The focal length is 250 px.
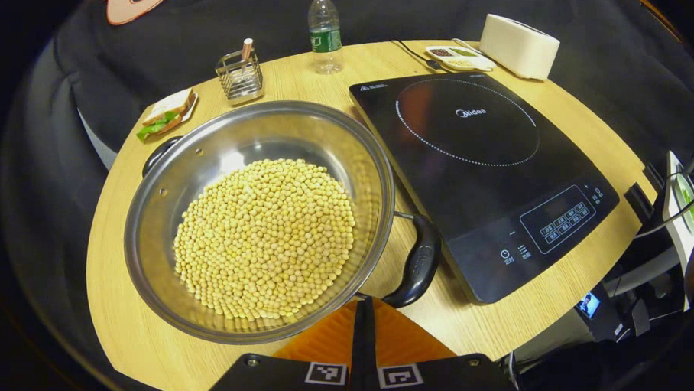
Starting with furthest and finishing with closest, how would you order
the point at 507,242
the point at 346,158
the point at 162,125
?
1. the point at 162,125
2. the point at 346,158
3. the point at 507,242

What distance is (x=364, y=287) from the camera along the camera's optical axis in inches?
7.72

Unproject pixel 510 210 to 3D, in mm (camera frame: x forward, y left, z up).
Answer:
(179, -143, -17)

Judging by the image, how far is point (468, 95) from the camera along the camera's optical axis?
27.3 centimetres

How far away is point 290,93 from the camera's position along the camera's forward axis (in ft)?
1.31

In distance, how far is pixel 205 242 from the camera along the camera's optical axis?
21.5 cm

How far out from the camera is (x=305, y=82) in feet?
1.38

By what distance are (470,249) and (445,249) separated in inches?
0.78

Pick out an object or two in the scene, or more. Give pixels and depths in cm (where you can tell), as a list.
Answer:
- induction cooktop (479, 169): 20.6 cm
- wooden table (128, 322)

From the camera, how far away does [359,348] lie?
0.268 feet

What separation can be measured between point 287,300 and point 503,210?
0.664 feet

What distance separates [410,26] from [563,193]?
2.127ft

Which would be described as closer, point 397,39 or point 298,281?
point 298,281

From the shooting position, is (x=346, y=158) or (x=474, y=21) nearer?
(x=346, y=158)

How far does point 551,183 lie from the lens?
0.607 ft

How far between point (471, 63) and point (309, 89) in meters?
0.34

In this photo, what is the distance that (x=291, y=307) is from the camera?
0.568 feet

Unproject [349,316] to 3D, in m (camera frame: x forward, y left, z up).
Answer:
(0.110, 0.000, -0.070)
